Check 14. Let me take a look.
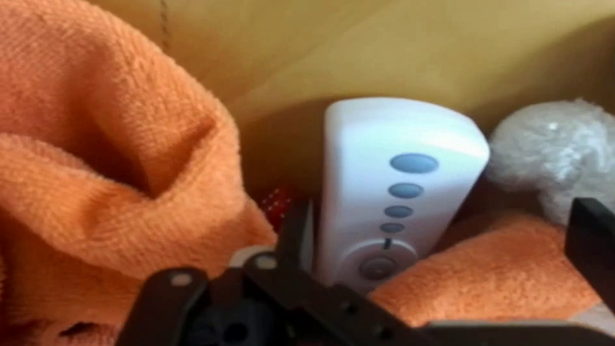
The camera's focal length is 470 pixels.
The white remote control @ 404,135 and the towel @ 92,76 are 0.101 m apart.
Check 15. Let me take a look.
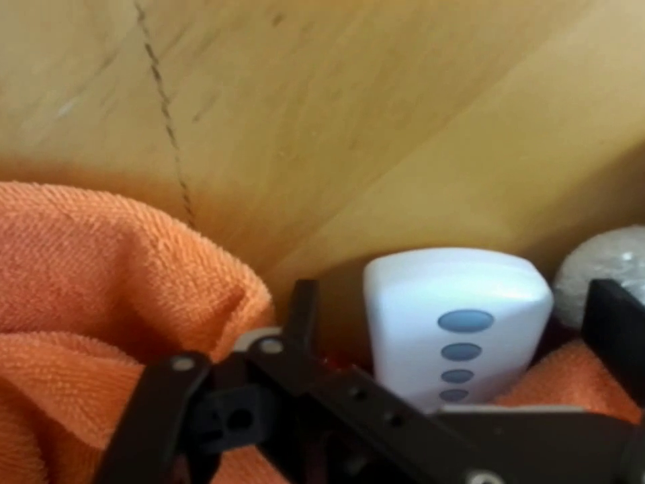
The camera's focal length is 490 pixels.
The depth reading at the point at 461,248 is 0.169 m.
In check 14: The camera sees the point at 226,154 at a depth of 0.151 m.
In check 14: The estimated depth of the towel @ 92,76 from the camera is 0.153 m.
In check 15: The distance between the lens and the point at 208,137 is 0.149 m.
